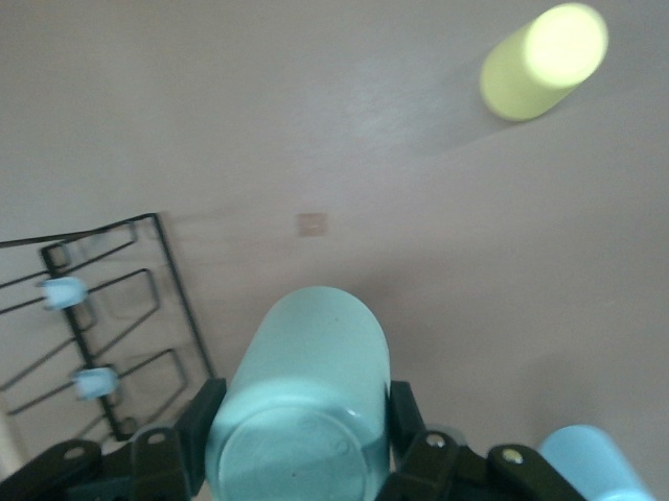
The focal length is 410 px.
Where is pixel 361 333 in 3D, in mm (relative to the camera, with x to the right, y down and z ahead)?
(10, 34, 167)

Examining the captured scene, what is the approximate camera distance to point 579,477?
0.36 m

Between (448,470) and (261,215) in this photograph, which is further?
(261,215)

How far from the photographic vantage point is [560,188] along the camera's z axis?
15.02 inches

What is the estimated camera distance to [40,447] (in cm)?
46.7

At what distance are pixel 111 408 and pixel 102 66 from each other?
0.36 metres

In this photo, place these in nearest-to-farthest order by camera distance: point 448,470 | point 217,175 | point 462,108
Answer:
point 448,470
point 462,108
point 217,175

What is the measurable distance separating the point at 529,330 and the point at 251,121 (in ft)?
1.13

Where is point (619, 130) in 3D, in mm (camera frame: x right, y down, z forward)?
(261, -112, 370)

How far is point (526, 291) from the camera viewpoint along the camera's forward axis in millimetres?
398

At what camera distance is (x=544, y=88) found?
1.011 ft

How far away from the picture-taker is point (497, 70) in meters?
0.35

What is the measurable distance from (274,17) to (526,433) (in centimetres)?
48.8

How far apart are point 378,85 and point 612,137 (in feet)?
0.73

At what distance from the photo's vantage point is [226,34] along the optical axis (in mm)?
384

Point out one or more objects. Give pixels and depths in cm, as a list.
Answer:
- light blue cup (591,463): 36.6 cm

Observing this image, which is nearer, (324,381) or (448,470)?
(448,470)

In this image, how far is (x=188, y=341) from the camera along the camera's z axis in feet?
1.42
